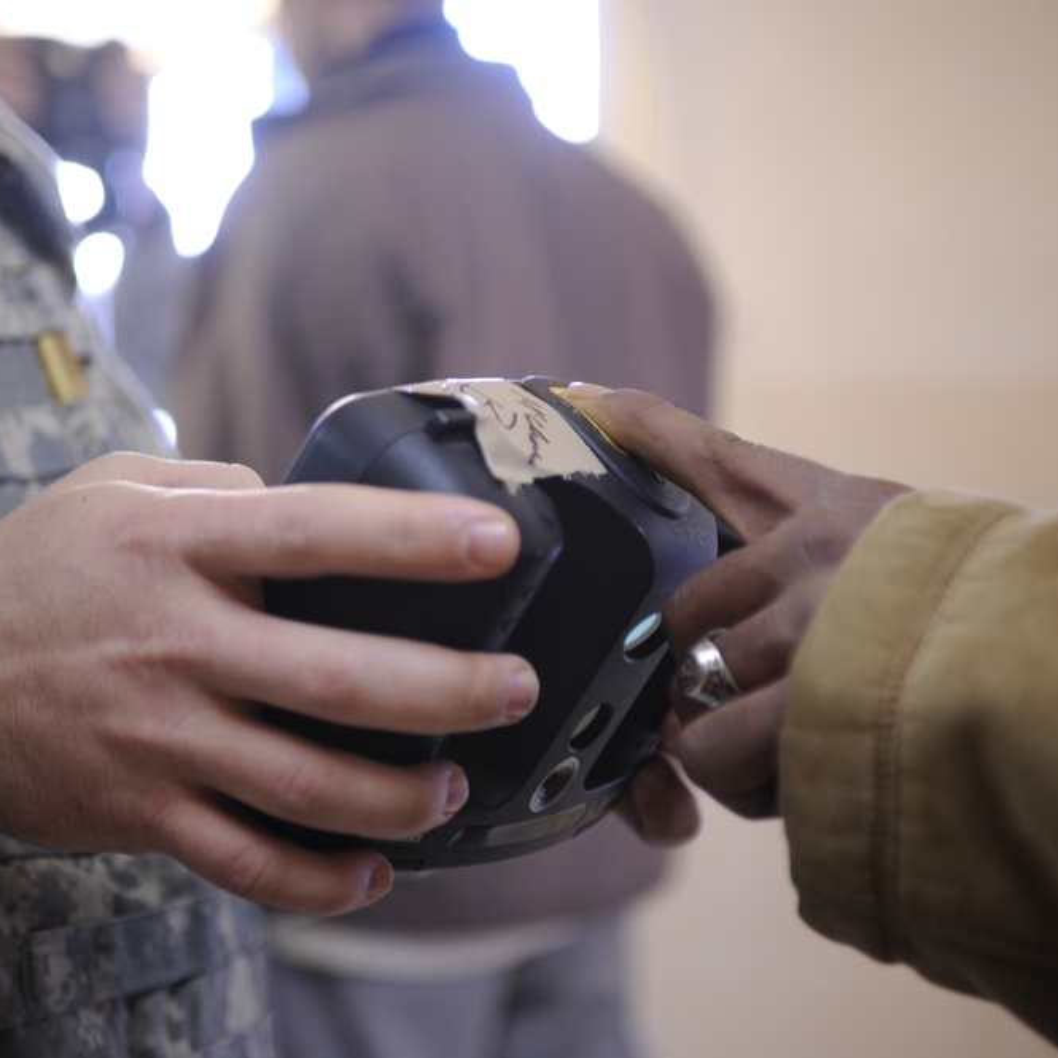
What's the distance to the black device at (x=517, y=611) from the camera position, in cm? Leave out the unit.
52.8
